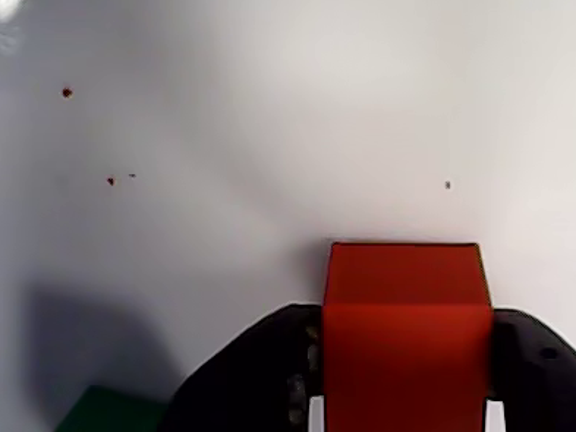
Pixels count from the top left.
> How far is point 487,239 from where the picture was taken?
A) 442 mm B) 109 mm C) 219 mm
B)
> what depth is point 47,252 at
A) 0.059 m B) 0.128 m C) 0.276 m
B)
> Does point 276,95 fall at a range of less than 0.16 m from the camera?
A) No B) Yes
B)
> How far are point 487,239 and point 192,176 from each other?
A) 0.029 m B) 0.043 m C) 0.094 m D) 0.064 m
B)
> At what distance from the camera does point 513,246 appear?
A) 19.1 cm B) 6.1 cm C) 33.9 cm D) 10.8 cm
D)
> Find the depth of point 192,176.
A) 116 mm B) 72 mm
A)
